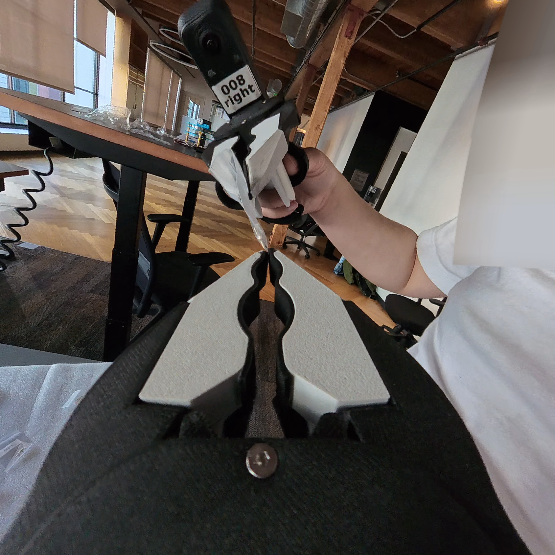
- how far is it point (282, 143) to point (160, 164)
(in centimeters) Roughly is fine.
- 67 centimeters or so.
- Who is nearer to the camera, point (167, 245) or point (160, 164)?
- Point (160, 164) is closer to the camera.
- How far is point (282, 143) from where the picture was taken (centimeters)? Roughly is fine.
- Point (282, 143) sits about 19 centimeters away.
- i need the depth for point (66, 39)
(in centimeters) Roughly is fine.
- Somewhere near 434 centimeters.
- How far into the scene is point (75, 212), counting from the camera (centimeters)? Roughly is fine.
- Somewhere near 286 centimeters.
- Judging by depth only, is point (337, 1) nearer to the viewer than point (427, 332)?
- no
